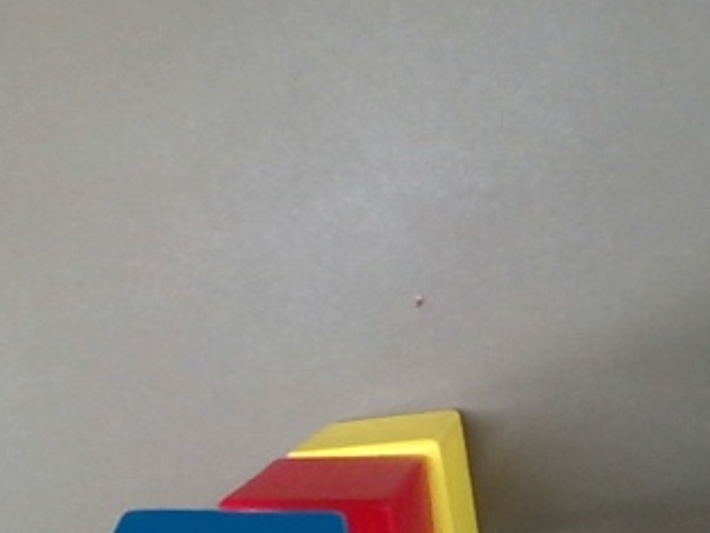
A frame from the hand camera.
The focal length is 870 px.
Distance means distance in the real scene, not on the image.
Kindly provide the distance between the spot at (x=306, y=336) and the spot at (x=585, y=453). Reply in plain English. The distance of the spot at (x=306, y=336) from the spot at (x=585, y=453) is about 108mm.
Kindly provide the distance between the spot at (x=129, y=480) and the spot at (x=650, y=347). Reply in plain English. The distance of the spot at (x=129, y=480) from the spot at (x=650, y=347) is about 209mm.
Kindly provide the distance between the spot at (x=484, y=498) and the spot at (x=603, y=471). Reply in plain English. The distance of the spot at (x=484, y=498) from the spot at (x=603, y=471) is about 42mm.
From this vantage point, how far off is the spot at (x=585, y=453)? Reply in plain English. Along the camera's viewing axis, the spot at (x=585, y=453) is 302mm out.
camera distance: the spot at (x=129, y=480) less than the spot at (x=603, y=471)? no
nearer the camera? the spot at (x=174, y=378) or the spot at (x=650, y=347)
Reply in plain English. Of the spot at (x=174, y=378) and the spot at (x=650, y=347), nearest the camera position is the spot at (x=650, y=347).
